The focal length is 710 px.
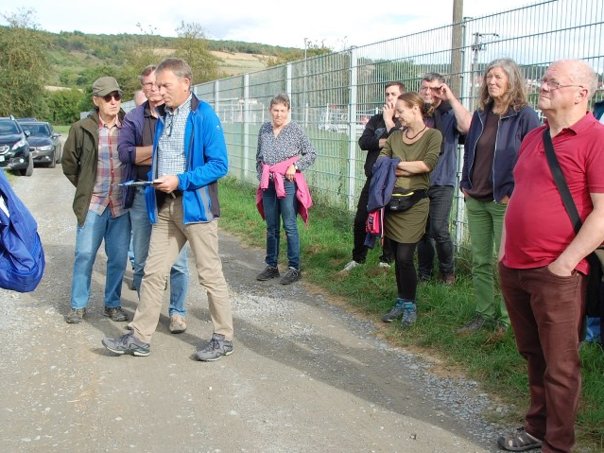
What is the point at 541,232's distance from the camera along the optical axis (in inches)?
145

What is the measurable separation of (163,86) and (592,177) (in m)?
2.96

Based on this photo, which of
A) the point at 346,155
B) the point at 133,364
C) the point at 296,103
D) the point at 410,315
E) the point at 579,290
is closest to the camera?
the point at 579,290

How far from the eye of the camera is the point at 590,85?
3662 millimetres

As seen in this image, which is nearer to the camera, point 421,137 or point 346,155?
point 421,137

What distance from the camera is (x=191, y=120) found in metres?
5.16

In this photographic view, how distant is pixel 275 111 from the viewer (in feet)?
25.7

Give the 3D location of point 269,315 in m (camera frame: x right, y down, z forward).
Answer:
(-0.29, 0.80, 6.37)

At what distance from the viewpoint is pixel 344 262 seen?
7.96 meters

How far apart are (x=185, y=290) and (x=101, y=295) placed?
1432 millimetres

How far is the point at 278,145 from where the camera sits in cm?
774

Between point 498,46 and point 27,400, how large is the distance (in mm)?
5192

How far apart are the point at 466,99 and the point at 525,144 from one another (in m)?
3.30

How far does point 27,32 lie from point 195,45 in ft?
40.8

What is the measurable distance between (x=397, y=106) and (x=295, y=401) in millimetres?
2847

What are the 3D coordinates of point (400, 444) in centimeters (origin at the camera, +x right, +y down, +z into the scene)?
(55, 122, 400)

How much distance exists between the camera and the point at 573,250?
3561 mm

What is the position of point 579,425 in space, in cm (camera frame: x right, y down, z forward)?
(157, 113, 417)

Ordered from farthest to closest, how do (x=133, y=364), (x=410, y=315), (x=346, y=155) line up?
(x=346, y=155) → (x=410, y=315) → (x=133, y=364)

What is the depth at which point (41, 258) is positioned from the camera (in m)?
3.17

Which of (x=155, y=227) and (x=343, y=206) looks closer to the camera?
(x=155, y=227)

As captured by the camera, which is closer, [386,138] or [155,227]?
[155,227]

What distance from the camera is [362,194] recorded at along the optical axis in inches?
287
